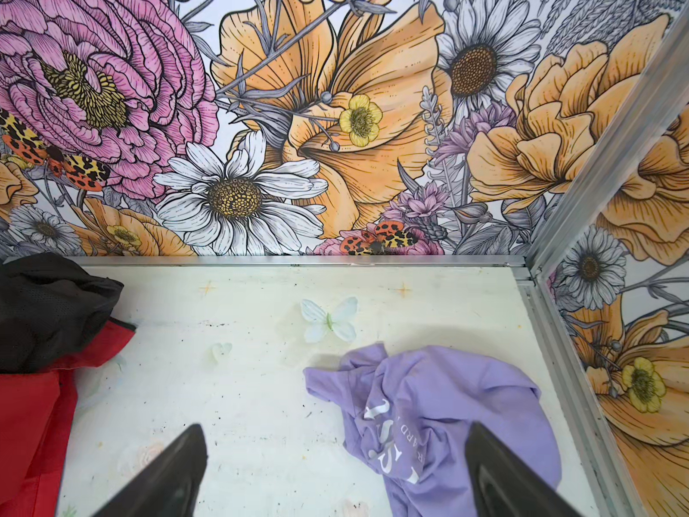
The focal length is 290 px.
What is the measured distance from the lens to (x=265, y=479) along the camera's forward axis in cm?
36.1

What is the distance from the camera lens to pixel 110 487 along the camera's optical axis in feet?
1.181

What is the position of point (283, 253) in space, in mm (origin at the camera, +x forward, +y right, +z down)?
(624, -134, -7)

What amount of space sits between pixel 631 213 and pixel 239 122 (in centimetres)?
55.0

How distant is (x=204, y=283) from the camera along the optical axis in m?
0.563

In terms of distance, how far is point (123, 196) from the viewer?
0.527 m

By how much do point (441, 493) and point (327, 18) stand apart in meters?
0.508

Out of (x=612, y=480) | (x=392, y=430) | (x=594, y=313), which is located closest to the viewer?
(x=392, y=430)

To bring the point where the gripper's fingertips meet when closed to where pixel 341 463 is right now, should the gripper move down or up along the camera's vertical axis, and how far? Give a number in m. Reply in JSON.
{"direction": "down", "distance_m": 0.198}

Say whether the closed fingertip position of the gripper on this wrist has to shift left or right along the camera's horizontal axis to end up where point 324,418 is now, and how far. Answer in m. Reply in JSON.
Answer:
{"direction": "left", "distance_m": 0.026}

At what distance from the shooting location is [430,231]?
1.834ft

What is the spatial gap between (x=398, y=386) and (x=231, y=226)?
16.31 inches

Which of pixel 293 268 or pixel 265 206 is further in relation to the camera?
pixel 293 268

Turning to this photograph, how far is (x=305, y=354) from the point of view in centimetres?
46.4

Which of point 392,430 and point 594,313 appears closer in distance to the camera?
point 392,430

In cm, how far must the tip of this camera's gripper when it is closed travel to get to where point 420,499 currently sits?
31.2

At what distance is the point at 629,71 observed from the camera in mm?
363

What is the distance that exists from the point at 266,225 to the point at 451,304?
1.214ft

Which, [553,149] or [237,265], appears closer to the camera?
[553,149]

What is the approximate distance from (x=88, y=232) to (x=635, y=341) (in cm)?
96.9

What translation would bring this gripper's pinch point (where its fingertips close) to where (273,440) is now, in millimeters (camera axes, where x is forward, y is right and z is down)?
(297, -96, 183)

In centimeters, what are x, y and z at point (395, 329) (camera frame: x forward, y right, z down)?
(48.4, 8.5, 11.3)

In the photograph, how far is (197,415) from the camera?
16.27 inches

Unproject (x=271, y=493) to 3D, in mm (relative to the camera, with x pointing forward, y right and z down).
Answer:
(352, -95, 281)

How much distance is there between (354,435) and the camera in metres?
0.365

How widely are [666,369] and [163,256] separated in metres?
0.848

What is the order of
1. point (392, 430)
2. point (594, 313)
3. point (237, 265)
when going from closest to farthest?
point (392, 430), point (594, 313), point (237, 265)
